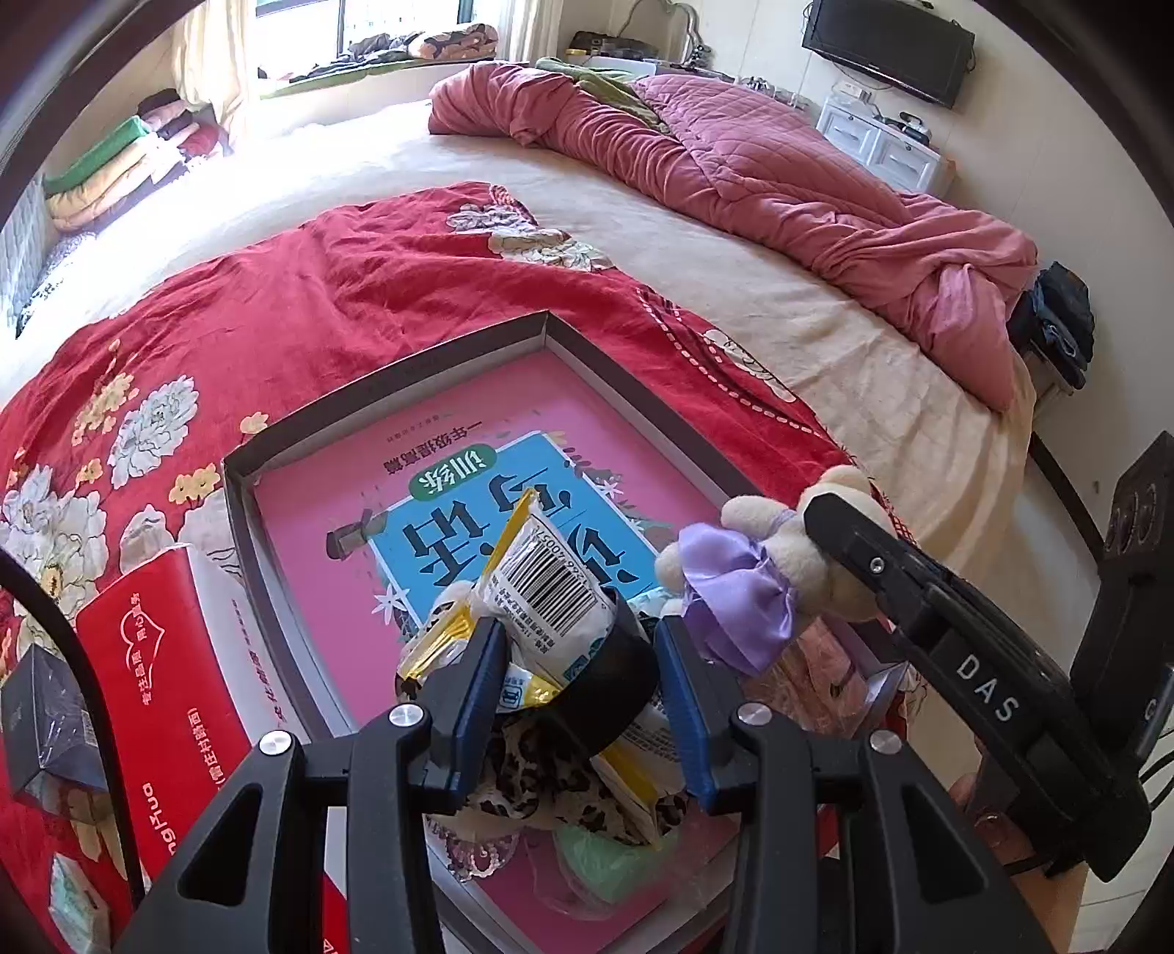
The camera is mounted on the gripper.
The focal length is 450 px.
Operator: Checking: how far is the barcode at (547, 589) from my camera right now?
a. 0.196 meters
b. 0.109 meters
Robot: b
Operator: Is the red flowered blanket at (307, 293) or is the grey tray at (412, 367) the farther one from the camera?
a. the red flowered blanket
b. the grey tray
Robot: a
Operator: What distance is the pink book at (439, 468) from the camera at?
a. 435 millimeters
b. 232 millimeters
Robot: b
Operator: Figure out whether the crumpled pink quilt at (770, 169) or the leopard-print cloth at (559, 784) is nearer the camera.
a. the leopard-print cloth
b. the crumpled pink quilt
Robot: a
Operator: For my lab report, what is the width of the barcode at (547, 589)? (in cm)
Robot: 1.4 centimeters
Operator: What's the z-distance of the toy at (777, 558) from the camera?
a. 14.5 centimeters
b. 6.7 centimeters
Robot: a
